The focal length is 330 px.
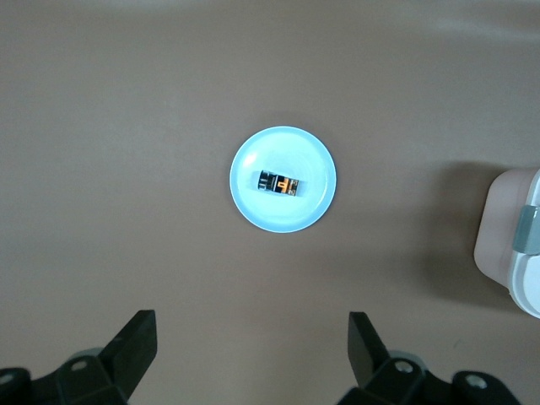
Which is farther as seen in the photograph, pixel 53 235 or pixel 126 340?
pixel 53 235

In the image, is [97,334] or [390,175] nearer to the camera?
[390,175]

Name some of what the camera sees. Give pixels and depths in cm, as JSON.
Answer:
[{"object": "box", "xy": [516, 253], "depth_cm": 44.0}]

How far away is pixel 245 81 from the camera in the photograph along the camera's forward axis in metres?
0.576

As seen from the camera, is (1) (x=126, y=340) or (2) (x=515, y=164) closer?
(1) (x=126, y=340)

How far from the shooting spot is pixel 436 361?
0.612 metres

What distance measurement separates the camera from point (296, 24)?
0.565m

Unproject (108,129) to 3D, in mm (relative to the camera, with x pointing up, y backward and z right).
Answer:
(139, -589, -298)

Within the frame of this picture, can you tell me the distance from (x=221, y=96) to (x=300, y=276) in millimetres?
355

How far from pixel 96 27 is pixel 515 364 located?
980mm

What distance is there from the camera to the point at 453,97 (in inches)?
22.41

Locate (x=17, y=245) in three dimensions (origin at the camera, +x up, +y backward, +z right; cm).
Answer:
(-7.5, -61.2, -48.2)

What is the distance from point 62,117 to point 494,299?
0.857 m

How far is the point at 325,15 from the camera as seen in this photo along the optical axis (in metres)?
0.562

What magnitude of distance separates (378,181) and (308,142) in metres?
0.145

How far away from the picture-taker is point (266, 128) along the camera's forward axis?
582 mm

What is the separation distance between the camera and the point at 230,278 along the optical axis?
0.608m

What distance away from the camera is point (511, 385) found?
611 mm
